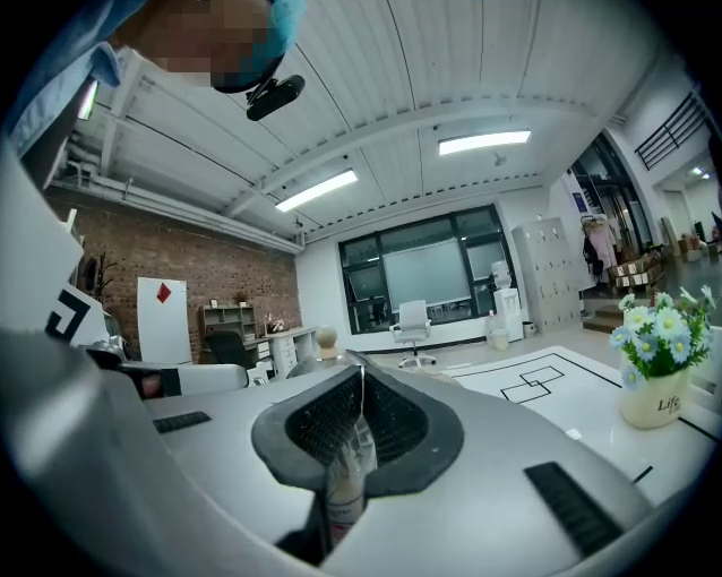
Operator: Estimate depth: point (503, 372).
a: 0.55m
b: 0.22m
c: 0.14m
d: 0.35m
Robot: d: 0.35m
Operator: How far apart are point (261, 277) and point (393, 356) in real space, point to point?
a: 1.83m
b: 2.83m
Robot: b: 2.83m
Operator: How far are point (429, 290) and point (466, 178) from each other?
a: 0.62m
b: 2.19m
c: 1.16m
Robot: b: 2.19m
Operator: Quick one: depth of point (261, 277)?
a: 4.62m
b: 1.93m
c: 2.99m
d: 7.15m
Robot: c: 2.99m
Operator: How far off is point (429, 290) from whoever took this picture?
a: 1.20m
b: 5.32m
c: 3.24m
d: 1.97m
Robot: c: 3.24m
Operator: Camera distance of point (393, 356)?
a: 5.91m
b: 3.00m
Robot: b: 3.00m
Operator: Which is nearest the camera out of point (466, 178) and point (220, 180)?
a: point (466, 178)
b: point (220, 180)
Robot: b: point (220, 180)
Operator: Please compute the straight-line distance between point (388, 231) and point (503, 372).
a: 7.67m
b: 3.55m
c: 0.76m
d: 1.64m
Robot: b: 3.55m
